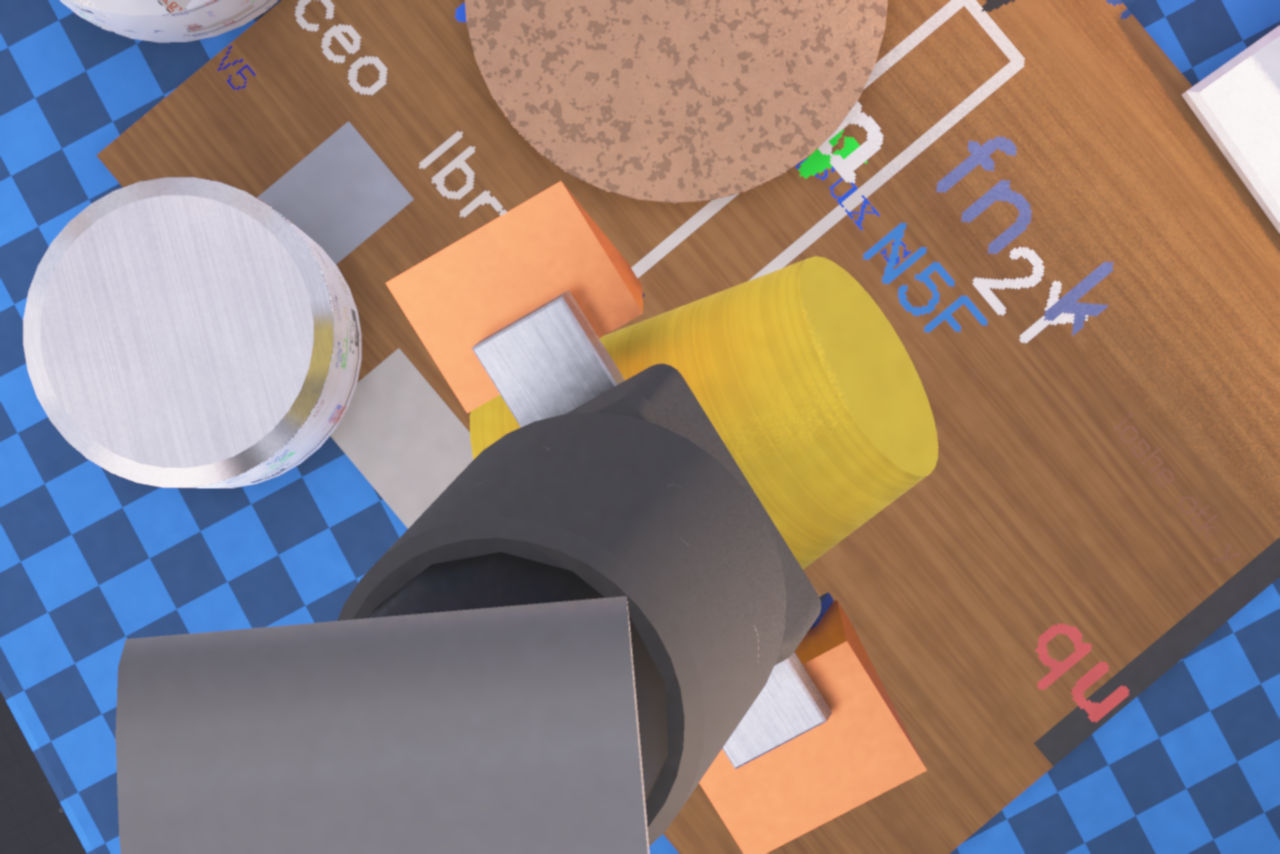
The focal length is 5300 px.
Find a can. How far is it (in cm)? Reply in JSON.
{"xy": [191, 336], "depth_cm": 112.2}
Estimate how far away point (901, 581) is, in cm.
124.3
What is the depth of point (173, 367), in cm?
112.2
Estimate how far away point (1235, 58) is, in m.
1.231
